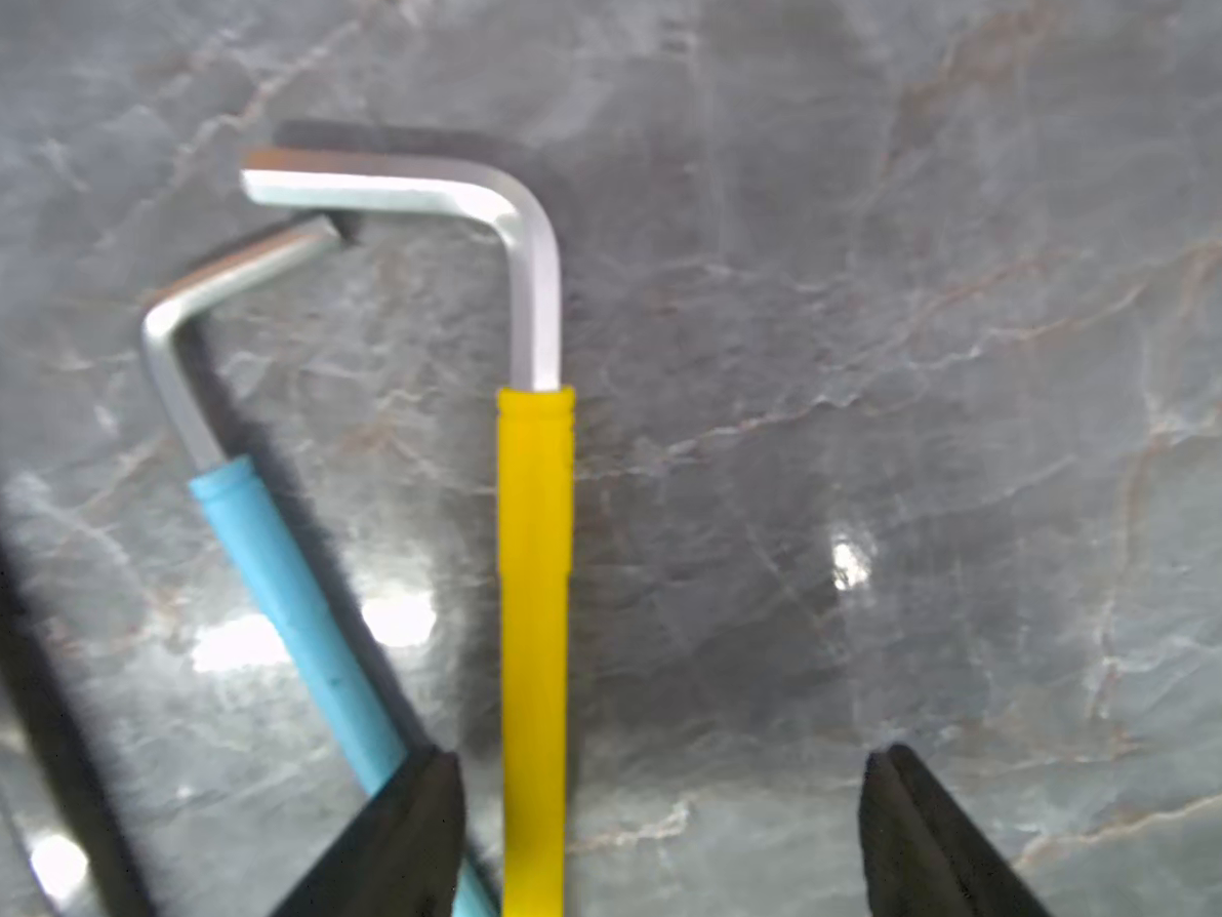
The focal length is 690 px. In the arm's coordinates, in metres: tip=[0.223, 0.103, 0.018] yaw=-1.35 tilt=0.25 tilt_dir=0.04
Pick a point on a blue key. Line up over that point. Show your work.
Blue key: pixel (294, 576)
Going straight down, the gripper lands at: (654, 744)
Offset right in the image ≈ -0.049 m
Offset up in the image ≈ 0.027 m
Image right, in the arm's axes = (cos(yaw), sin(yaw)) = (cos(-1.35), sin(-1.35)) = (0.219, -0.976)
Image up, in the arm's axes = (-sin(yaw), cos(yaw)) = (0.976, 0.219)
Move = offset right × image right + offset up × image up = -0.049 × (0.219, -0.976) + 0.027 × (0.976, 0.219) = (0.016, 0.054) m
Goal = tip + move = (0.223, 0.103) + (0.016, 0.054) = (0.239, 0.157) m
Distance to move = √(0.016² + 0.054²) = 0.056 m
Lined up before moving (within 0.02 m)? 0.056 ≥ 0.02, so no
